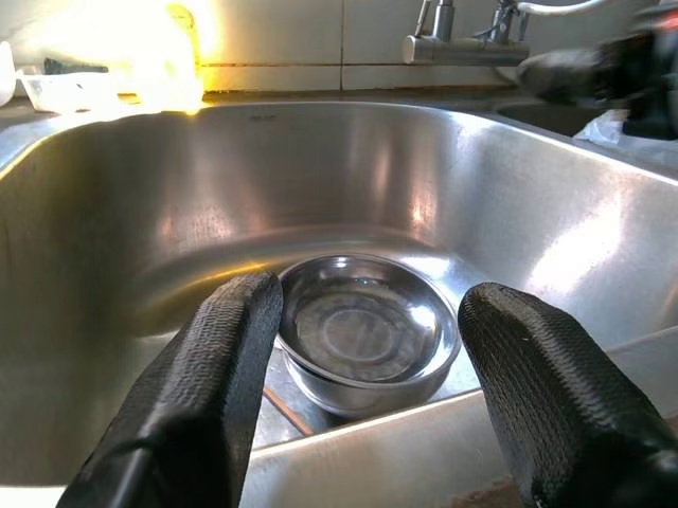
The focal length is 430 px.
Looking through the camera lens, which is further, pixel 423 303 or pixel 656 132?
pixel 423 303

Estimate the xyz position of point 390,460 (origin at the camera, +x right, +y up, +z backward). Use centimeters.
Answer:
(1.1, -4.7, -9.8)

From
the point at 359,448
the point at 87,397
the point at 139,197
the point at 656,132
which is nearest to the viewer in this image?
the point at 359,448

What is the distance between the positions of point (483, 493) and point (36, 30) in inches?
22.23

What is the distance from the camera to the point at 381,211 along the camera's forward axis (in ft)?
1.859

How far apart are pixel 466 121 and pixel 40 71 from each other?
45.3 centimetres

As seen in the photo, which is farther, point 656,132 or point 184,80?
point 184,80

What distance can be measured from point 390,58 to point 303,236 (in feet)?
0.879

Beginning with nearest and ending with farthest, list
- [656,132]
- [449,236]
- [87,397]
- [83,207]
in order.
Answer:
[656,132] → [87,397] → [83,207] → [449,236]

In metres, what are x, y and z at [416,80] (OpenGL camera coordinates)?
(0.105, 0.245, -0.611)

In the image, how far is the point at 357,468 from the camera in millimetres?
97

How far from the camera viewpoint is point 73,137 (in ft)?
1.225

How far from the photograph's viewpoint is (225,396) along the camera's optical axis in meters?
0.062

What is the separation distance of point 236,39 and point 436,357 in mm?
423

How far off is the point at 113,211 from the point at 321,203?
24.6 centimetres

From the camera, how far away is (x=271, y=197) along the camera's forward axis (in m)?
0.545

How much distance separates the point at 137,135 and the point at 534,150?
0.393m

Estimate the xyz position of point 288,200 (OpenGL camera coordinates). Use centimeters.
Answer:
(-6.8, 6.9, -55.4)

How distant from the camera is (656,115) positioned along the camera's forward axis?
0.202 meters

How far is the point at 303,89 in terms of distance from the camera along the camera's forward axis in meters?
0.562

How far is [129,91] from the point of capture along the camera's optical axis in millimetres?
456

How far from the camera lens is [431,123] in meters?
0.509

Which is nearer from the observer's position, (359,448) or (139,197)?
(359,448)
